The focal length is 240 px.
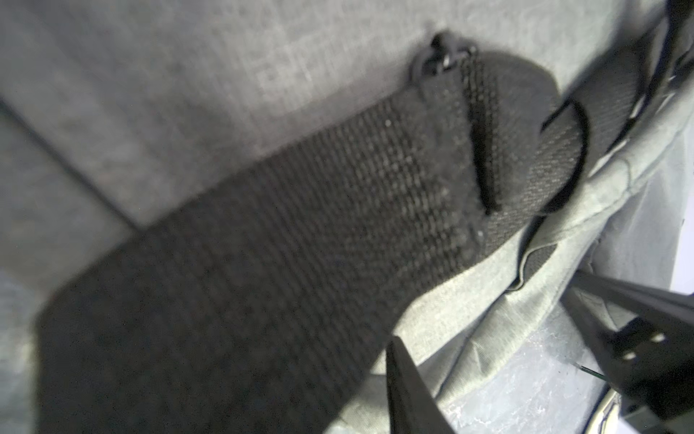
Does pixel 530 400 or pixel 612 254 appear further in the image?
pixel 530 400

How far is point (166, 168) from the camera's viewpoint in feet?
0.198

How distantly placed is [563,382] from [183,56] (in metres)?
0.461

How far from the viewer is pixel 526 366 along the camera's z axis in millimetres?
238

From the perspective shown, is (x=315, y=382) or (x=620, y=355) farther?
(x=620, y=355)

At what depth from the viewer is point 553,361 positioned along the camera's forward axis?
27.8 cm

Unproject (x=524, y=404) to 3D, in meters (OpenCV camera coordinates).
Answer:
(0.183, 0.183, 0.249)

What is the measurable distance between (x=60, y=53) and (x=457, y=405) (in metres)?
0.251

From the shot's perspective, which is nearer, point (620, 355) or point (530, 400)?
point (620, 355)

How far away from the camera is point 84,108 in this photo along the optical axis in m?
0.051

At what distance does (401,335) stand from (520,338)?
0.350 feet

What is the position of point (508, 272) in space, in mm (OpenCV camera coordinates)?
(101, 35, 152)

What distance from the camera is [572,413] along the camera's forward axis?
0.340 metres

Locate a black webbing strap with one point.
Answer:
(300, 244)

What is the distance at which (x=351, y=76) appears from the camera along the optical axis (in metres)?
0.065

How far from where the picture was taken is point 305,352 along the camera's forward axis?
7.6 centimetres

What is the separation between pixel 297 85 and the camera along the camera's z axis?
6.2 centimetres

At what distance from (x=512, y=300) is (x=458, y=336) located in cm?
4.7
